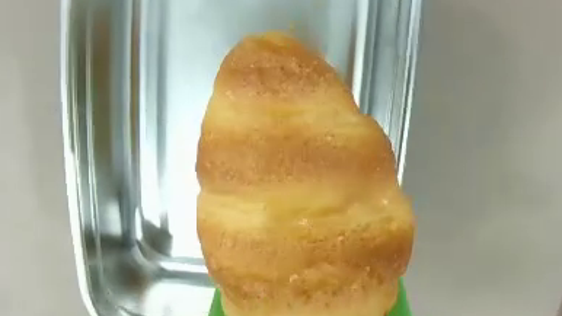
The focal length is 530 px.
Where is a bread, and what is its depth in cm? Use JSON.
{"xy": [305, 216], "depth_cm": 10.4}
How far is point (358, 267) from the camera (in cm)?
10.4
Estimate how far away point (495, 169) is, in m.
0.254
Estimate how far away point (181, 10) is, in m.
0.222
